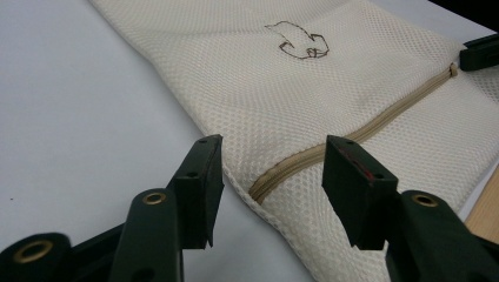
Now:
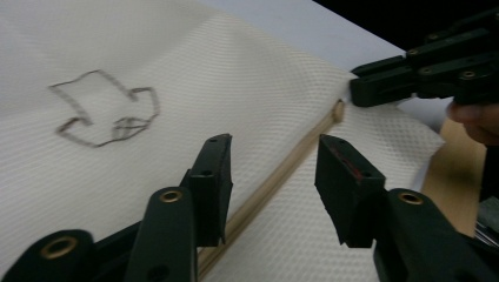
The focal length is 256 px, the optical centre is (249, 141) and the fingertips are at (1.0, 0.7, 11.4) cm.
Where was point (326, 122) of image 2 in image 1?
[445, 74]
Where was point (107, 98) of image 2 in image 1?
[298, 36]
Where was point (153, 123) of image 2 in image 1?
[328, 54]
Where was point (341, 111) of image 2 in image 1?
[455, 69]
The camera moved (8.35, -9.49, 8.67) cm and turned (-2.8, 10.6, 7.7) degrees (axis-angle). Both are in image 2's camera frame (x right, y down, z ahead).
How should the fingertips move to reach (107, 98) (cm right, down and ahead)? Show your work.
In image 1: (298, 36)
Lens distortion: small
Corrected for the turn = (298, 36) rotated by (2.8, -10.6, -7.7) degrees = (235, 20)
Parallax in x = 235 - 107 = 128 px
Pixels from centre = 235 - 249 = -14 px
Depth = (focal length * move right - pixels from centre * move ahead) / parallax = (256 * 8.35 - (-14) * 8.67) / 128 = (2137.6 - (-121.38)) / 128 = 2258.98 / 128 = 17.6 cm
Right of the camera = (x - centre x) * depth / focal length = (107 - 249) * 17.6 / 256 = -9.8 cm
Down from the camera = (y - centre y) * depth / focal length = (98 - 141) * 17.6 / 256 = -3.0 cm
Offset = (right, down, depth) - fingertips = (-9.8, -3.0, 17.6) - (1.0, 0.7, 11.4) = (-10.8, -3.7, 6.2) cm
Between the fingers? no
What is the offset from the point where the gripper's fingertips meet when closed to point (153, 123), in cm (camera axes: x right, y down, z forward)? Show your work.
In image 1: (328, 54)
Lens distortion: small
Corrected for the turn = (328, 54) rotated by (2.8, -10.6, -7.7) degrees = (267, 37)
Parallax in x = 267 - 153 = 114 px
Pixels from centre = 267 - 249 = 18 px
Depth = (focal length * move right - pixels from centre * move ahead) / parallax = (256 * 8.35 - 18 * 8.67) / 114 = (2137.6 - 156.06) / 114 = 1981.54 / 114 = 17.4 cm
Right of the camera = (x - centre x) * depth / focal length = (153 - 249) * 17.4 / 256 = -6.5 cm
Down from the camera = (y - centre y) * depth / focal length = (123 - 141) * 17.4 / 256 = -1.2 cm
Offset = (right, down, depth) - fingertips = (-6.5, -1.2, 17.4) - (1.0, 0.7, 11.4) = (-7.5, -1.9, 6.0) cm
Between the fingers? no
